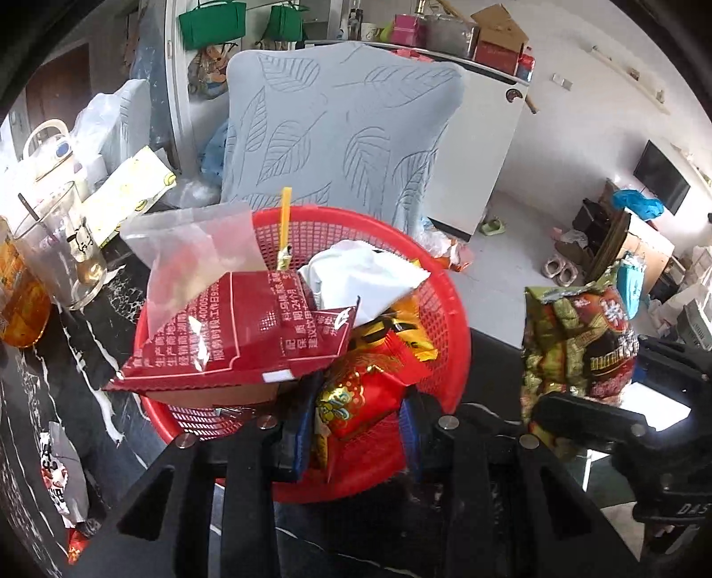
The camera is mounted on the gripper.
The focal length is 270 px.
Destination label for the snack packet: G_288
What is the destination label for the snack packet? G_288
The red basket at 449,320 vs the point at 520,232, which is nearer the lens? the red basket at 449,320
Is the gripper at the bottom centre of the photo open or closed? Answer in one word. Open
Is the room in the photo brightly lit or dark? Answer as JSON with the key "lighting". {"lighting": "bright"}
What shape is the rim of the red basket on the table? Round
